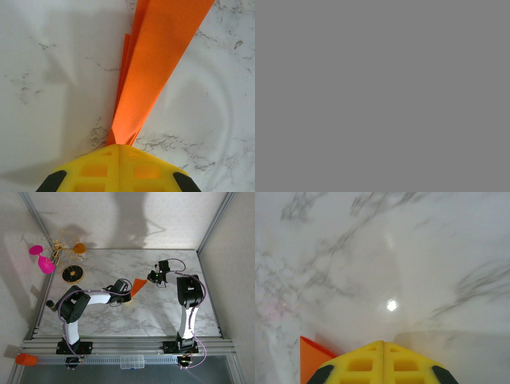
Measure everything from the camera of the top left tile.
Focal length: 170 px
1. In 3D, how far are the fingertips from the folded orange paper located at (152, 72)? Measure in meters. Return JSON.
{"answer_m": 0.050}
